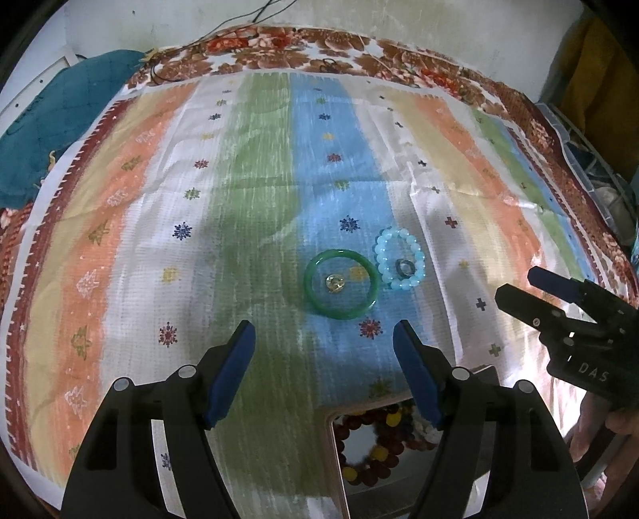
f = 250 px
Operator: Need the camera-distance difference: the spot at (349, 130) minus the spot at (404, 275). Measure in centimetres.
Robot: 10.9
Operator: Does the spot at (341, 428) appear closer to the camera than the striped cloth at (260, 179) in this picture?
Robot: yep
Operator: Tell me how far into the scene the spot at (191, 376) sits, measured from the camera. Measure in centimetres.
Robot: 7.2
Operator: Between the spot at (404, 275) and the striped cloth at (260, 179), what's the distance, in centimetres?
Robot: 20.5
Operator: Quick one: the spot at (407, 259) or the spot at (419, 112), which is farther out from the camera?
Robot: spot at (419, 112)
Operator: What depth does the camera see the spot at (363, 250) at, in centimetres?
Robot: 25.9
